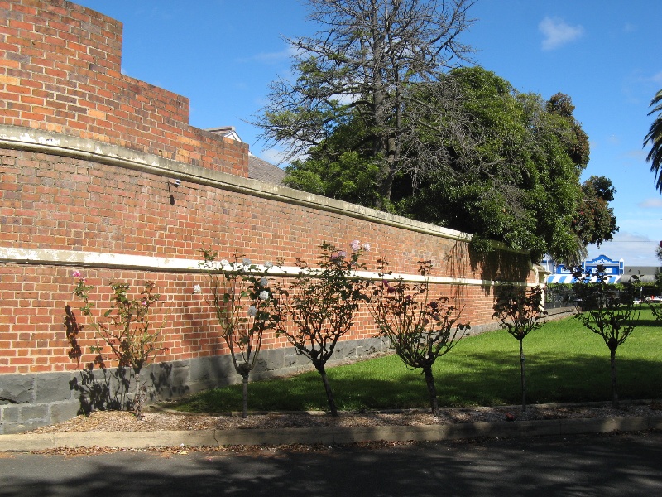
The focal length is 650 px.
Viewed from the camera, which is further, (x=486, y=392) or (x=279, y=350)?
(x=279, y=350)

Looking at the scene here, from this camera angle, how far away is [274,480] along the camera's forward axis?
19.6 ft

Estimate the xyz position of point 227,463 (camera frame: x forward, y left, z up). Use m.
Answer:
(6.59, 1.04, -2.17)

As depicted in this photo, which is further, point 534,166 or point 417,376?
point 534,166

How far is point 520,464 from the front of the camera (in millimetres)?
6590

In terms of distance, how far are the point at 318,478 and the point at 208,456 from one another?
141 centimetres

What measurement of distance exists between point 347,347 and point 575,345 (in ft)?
19.5

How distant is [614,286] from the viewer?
33.1 feet

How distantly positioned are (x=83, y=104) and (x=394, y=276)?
8854mm

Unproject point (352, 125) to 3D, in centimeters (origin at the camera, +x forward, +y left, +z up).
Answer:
(2311, -75, 435)

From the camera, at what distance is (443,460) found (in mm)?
6746

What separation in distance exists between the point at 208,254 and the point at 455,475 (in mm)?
4516

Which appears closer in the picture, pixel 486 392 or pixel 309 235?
pixel 486 392

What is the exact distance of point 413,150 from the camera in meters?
20.8

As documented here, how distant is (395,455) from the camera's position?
6988 mm

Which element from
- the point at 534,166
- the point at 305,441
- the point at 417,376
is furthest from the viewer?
the point at 534,166

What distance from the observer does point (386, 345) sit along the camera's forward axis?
15.2 m

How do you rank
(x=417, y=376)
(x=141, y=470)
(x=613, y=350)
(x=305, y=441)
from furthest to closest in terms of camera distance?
(x=417, y=376)
(x=613, y=350)
(x=305, y=441)
(x=141, y=470)

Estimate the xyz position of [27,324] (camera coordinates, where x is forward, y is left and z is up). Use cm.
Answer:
(757, 352, -88)

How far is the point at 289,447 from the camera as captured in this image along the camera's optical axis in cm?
732

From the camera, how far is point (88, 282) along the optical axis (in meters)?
8.16

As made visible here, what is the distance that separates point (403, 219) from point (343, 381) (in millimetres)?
6361

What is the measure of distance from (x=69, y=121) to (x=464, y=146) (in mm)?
13447
